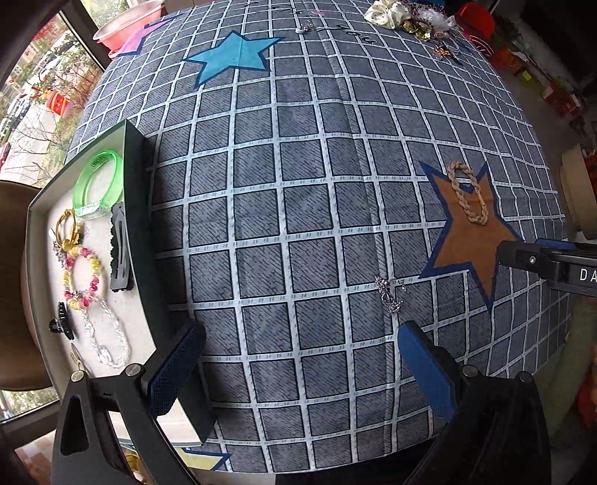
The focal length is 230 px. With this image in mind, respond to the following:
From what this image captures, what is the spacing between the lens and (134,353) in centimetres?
15.3

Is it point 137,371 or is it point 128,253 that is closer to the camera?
point 137,371

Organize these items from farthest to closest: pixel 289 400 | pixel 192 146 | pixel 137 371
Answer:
pixel 192 146 → pixel 289 400 → pixel 137 371

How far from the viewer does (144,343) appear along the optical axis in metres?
0.155

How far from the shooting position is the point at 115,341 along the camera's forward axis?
152 millimetres

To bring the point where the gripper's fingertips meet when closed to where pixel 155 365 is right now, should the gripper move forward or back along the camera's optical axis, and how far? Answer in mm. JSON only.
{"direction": "back", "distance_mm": 64}

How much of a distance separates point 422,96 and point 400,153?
0.344 feet

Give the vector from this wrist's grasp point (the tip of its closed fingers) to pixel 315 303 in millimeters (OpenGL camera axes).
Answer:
(11, -1, -36)

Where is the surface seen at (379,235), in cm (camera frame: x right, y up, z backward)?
(6.1, 1.5, -17.3)

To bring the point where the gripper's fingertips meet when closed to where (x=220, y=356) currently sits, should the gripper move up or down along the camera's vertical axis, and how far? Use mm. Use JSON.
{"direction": "down", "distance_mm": 45}

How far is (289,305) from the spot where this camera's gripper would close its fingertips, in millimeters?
37

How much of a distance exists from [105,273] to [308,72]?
288 mm

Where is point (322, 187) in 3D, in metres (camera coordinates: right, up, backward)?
(0.017, 0.053, -0.175)

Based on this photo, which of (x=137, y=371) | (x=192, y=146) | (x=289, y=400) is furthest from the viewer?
(x=192, y=146)

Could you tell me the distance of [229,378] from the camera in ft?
0.518

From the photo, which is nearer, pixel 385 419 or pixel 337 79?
pixel 385 419

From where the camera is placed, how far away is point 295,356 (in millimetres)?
162

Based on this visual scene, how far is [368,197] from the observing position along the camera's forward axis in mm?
176

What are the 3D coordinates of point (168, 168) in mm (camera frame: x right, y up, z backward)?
(-121, 79, -175)

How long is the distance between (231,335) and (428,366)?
0.138m

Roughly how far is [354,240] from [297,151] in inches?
3.47

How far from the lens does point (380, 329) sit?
0.539ft

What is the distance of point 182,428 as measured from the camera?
0.143m

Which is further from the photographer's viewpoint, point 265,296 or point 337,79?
point 337,79

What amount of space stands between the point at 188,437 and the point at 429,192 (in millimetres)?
305

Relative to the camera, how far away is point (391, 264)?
0.170 m

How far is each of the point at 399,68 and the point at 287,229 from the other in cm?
25.5
